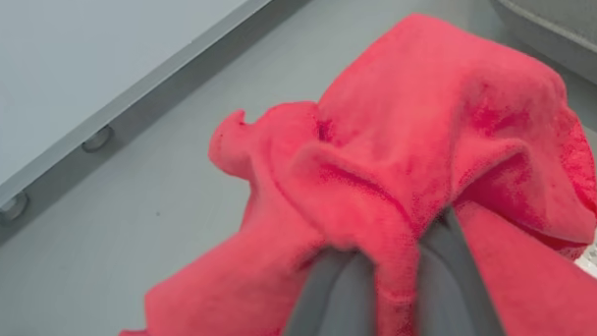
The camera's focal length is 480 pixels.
In this picture, how far from the camera is point (152, 51), in cm? Answer: 52.6cm or so.
In this picture, how far from the camera is point (170, 20), in cm? Answer: 51.6cm or so.
In this picture, how far from the camera is point (177, 182), in cm? Answer: 55.7cm or so.
In this picture, how far from the camera is point (126, 243), in cm? Answer: 53.5cm or so.
